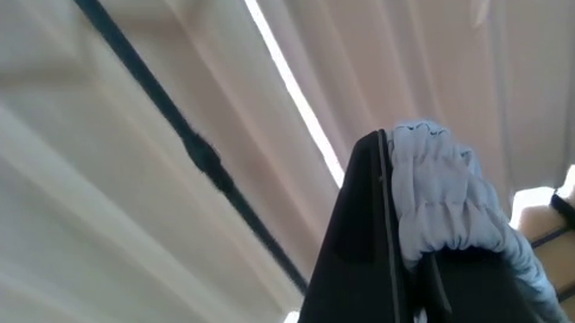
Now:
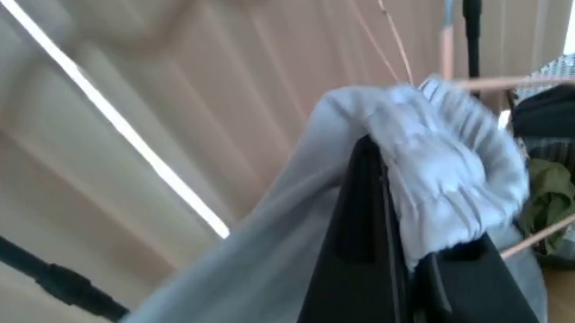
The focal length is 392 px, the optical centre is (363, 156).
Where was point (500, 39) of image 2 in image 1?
out of view
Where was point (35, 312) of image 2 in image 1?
[178, 196]
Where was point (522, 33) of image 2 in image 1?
out of view
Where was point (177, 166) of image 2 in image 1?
[308, 91]
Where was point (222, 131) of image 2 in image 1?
[352, 69]
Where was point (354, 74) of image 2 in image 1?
[492, 35]
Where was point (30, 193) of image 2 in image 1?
[192, 90]
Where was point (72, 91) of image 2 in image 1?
out of view
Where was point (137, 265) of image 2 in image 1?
[258, 180]
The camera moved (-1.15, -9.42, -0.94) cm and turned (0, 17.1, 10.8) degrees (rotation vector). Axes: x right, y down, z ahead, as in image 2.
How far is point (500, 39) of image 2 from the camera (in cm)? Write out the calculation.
Match in image 1: out of view, so can't triangulate
Depth ≈ 119.6 cm
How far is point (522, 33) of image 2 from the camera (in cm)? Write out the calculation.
Match in image 1: out of view, so can't triangulate
Depth ≈ 127.3 cm
